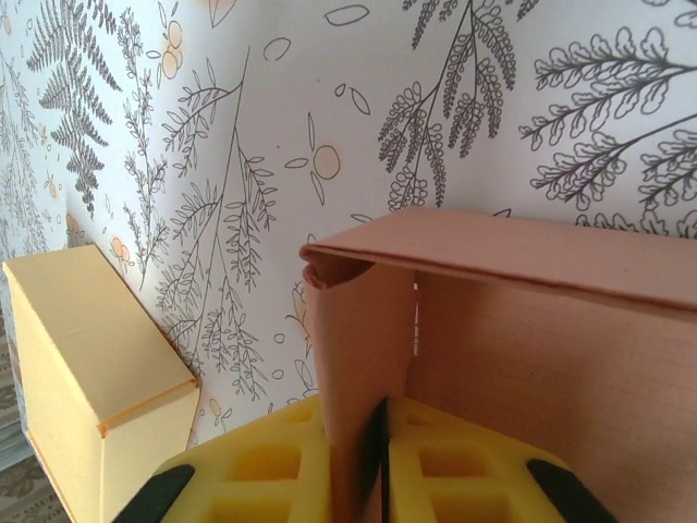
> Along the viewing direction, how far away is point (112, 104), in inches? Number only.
7.0
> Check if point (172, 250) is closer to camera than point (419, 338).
no
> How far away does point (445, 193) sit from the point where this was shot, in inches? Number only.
3.7
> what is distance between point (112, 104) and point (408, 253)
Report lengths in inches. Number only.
6.8
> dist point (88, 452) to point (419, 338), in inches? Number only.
6.6
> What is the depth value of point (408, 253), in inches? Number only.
2.5
